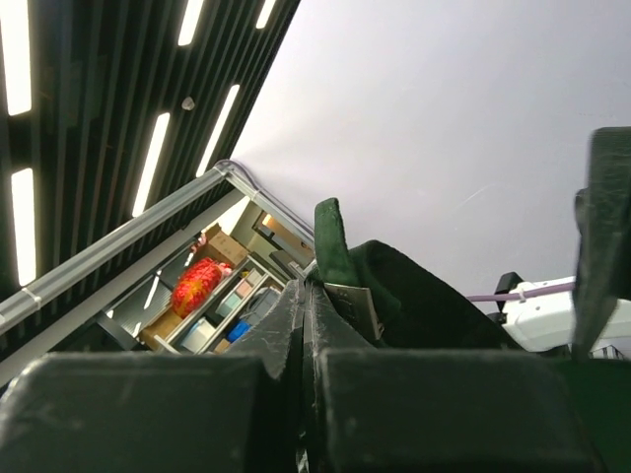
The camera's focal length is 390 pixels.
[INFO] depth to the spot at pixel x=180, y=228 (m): 4.05
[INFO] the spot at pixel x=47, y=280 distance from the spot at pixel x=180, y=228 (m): 3.57
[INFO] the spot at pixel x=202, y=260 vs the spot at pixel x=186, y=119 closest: spot at pixel x=186, y=119
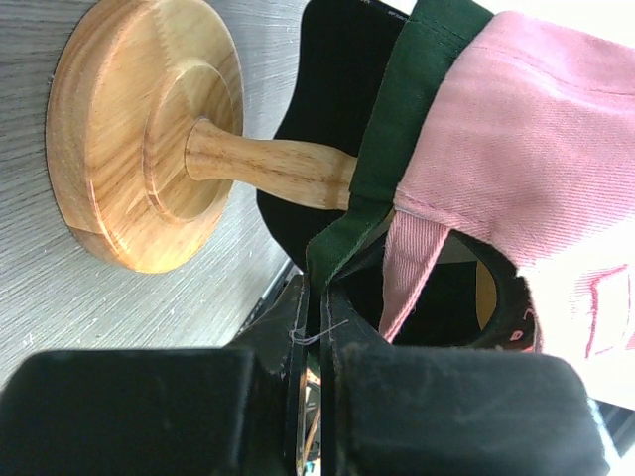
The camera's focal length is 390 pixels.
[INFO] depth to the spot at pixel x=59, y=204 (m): 0.17
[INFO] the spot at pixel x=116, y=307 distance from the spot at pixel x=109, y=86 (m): 0.13
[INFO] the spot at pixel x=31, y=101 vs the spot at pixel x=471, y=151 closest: spot at pixel x=471, y=151
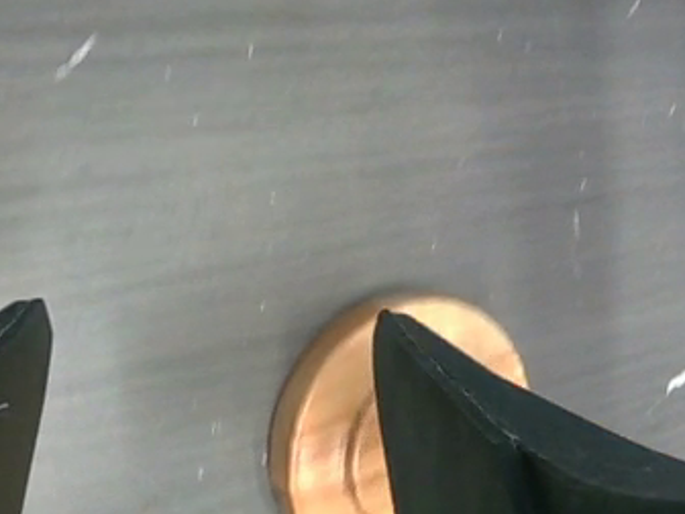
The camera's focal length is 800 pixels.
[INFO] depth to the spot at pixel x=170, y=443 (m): 0.37
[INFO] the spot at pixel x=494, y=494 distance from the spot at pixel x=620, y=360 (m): 0.47
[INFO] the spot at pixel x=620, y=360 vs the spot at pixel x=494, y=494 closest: spot at pixel x=494, y=494
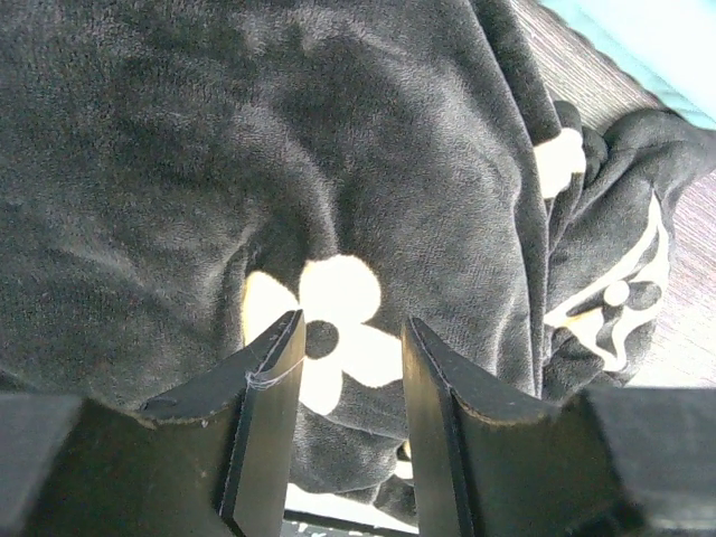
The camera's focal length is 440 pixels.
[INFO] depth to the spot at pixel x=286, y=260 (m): 0.21
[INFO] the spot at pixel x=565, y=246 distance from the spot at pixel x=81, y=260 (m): 0.28
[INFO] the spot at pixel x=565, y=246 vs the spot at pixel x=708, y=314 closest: spot at pixel x=565, y=246
